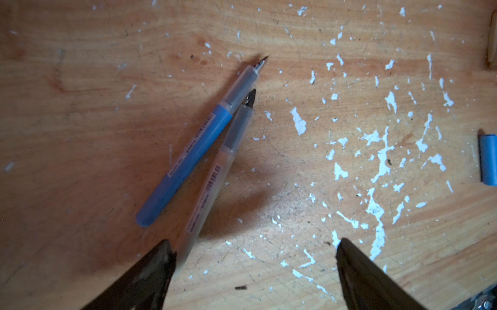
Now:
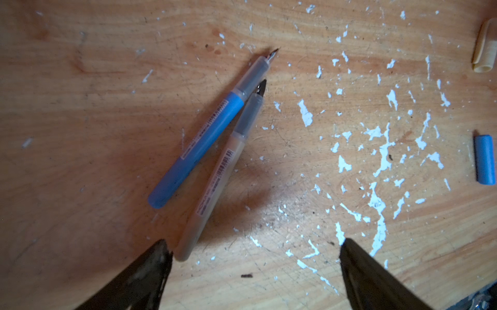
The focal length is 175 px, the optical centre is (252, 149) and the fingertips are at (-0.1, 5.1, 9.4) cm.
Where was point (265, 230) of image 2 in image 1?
[258, 242]
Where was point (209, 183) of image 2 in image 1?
[198, 199]
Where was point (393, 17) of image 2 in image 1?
[392, 14]
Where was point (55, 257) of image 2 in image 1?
[45, 278]
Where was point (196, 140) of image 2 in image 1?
[182, 156]
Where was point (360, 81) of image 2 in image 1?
[356, 84]
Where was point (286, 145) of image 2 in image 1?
[278, 155]
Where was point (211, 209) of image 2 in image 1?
[201, 225]
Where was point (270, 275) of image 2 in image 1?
[264, 286]
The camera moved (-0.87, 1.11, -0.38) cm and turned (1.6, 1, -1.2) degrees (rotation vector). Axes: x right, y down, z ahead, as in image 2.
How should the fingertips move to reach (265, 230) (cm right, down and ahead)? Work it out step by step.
In image 1: (258, 242)
Lens distortion: small
Corrected for the turn = (258, 242) rotated by (-1.6, -1, 1.2) degrees = (253, 248)
Disparity in y = 248 - 230 = 18 px
Pixels from centre = 248 - 149 = 99 px
Depth = (focal length * move down - pixels from centre * move ahead) / disparity = (175 * 1.11 - 99 * (-0.38)) / 18 = (194.25 - (-37.62)) / 18 = 231.87 / 18 = 12.9 cm
Right of the camera ~ 0.9 cm
Down from the camera ~ 5.7 cm
From the fingertips = (right, down, depth) - fingertips = (0.9, 5.7, 12.9) - (-0.1, 5.1, 9.4) = (1.0, 0.6, 3.5) cm
Is that point where the fingertips would close? no
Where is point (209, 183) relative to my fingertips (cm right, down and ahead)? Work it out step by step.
In image 1: (198, 199)
Lens distortion: small
Corrected for the turn = (198, 199) rotated by (-1.6, -1, 1.2) degrees = (193, 203)
Disparity in y = 203 - 183 = 20 px
Pixels from centre = 203 - 149 = 54 px
Depth = (focal length * move down - pixels from centre * move ahead) / disparity = (175 * 1.11 - 54 * (-0.38)) / 20 = (194.25 - (-20.52)) / 20 = 214.77 / 20 = 10.7 cm
Right of the camera = (x - centre x) * depth / focal length = (209 - 252) * 10.7 / 175 = -2.6 cm
Down from the camera = (y - centre y) * depth / focal length = (183 - 149) * 10.7 / 175 = 2.1 cm
From the fingertips = (right, down, depth) - fingertips = (-2.6, 2.1, 10.7) - (-0.1, 5.1, 9.4) = (-2.5, -3.0, 1.3) cm
Is that point where the fingertips would close? no
